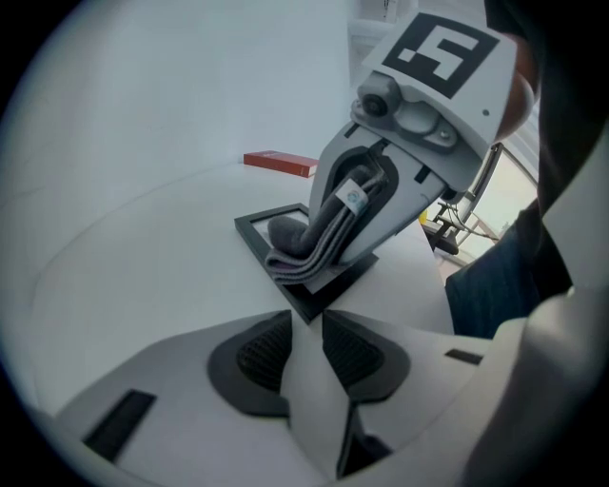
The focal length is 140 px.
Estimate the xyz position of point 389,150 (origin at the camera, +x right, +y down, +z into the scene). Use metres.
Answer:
(0.063, -0.069, 0.088)

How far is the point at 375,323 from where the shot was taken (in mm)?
82

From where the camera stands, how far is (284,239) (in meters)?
0.12

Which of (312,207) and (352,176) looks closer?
(352,176)

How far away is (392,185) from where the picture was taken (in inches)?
3.54

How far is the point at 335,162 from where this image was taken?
11.9 cm

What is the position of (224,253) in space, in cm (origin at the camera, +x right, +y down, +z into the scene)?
(-9.2, 1.3, 14.9)

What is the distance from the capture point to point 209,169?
0.37 meters

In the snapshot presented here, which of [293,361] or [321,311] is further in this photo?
[321,311]

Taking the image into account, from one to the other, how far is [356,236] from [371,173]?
53 millimetres

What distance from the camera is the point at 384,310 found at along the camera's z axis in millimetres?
124

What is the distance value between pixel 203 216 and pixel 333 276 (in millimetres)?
209

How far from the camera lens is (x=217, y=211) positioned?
20.9cm

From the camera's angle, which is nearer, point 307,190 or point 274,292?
point 274,292

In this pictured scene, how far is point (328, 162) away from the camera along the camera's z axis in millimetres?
123

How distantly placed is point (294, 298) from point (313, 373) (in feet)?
0.20

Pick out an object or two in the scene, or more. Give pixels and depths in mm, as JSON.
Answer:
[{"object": "cloth", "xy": [305, 243], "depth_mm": 117}]

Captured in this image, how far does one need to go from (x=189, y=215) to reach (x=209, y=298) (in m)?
0.16
